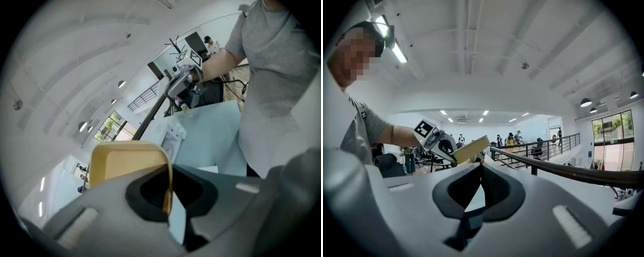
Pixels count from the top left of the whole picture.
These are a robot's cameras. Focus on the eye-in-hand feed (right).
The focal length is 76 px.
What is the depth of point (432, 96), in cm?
217.6
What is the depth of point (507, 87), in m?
2.58
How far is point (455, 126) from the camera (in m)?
5.14
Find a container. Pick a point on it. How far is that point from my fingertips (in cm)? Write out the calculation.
Where the fingertips would meet: at (477, 162), depth ≈ 10.7 cm
Container: at (472, 148), depth ≈ 26.8 cm
Ahead = object depth − fingertip depth = 26.8 − 10.7 = 16.1 cm
Right of the fingertips ≈ -2.8 cm
Down from the fingertips ≈ 2.6 cm
Distance = √(ahead² + right² + down²) = √(16.1² + (-2.8)² + 2.6²) = 16.5 cm
